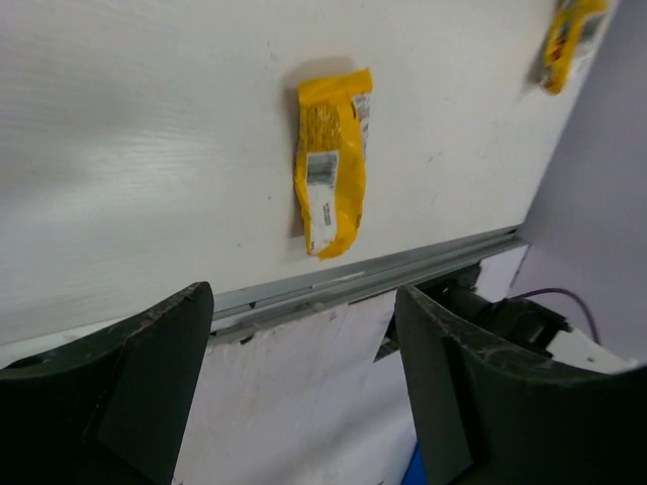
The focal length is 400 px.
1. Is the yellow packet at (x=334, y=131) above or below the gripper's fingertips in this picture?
above
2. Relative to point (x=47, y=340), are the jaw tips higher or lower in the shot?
higher
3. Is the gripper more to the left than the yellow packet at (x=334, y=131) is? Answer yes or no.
yes
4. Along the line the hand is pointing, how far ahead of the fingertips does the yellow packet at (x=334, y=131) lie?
13.1 cm
